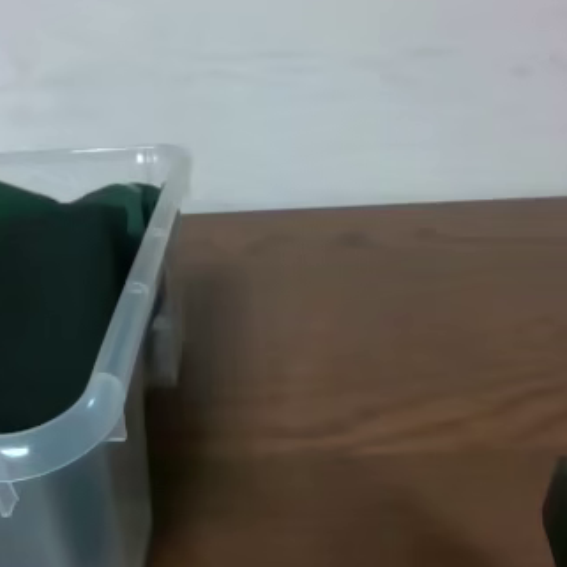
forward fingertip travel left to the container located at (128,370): 9.4 cm
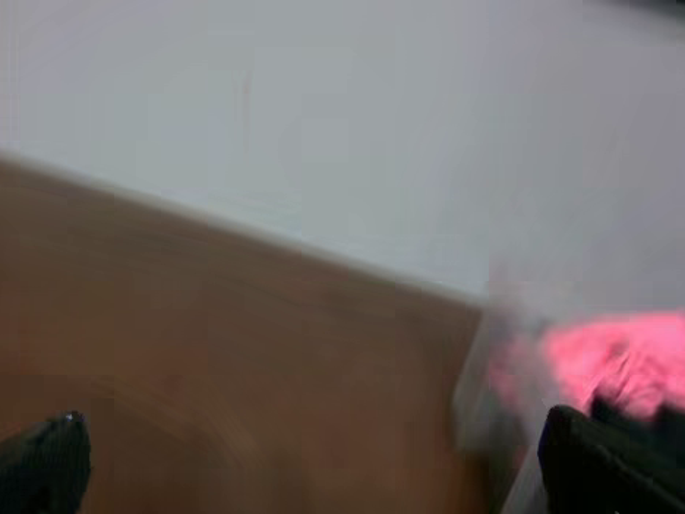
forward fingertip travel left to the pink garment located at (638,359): 18.4 cm
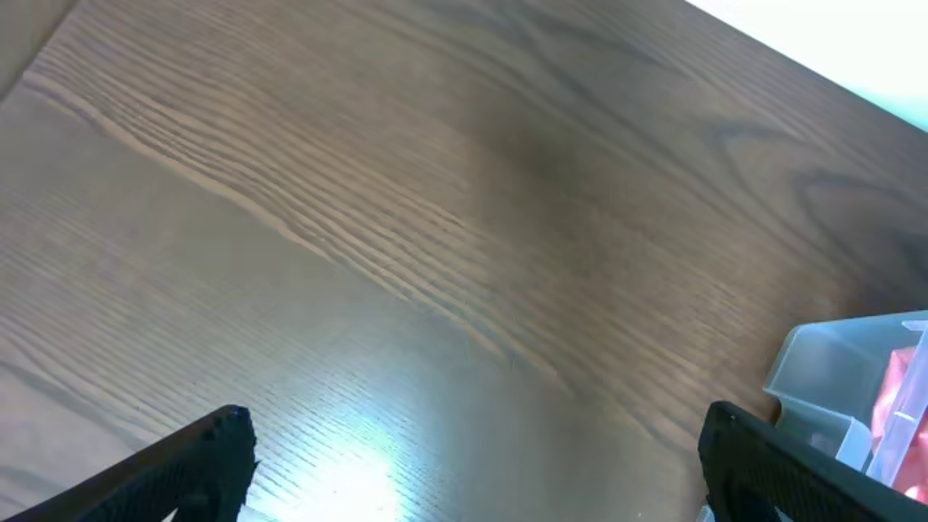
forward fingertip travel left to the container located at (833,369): 22.7 cm
